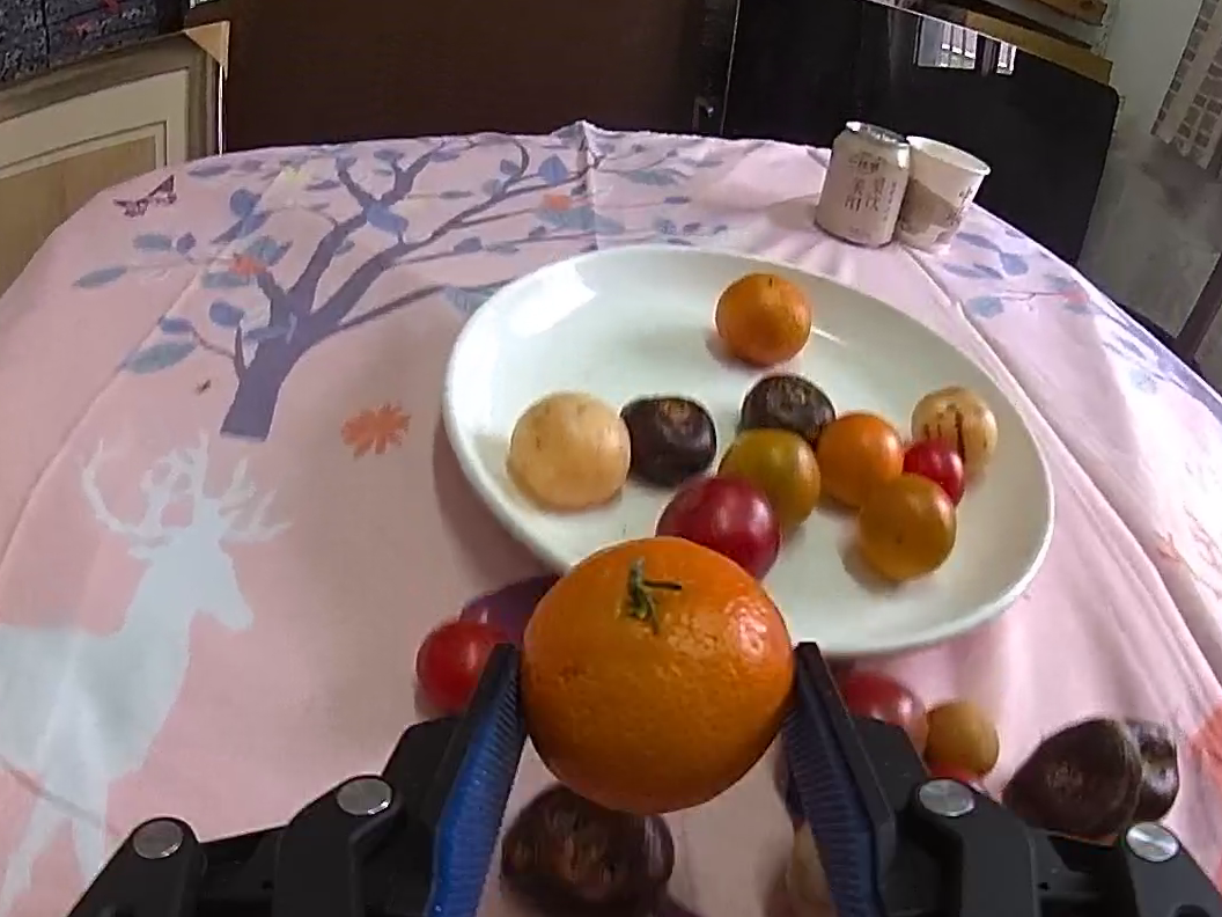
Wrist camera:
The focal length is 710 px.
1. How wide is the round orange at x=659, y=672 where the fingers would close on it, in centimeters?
about 4.3 cm
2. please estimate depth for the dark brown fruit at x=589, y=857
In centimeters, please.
about 15.5 cm
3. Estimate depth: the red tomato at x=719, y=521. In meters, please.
about 0.216 m
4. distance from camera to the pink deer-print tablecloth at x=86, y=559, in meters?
about 0.203 m
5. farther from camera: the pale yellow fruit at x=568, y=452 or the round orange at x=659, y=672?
the pale yellow fruit
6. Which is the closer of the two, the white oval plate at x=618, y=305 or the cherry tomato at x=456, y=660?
the cherry tomato
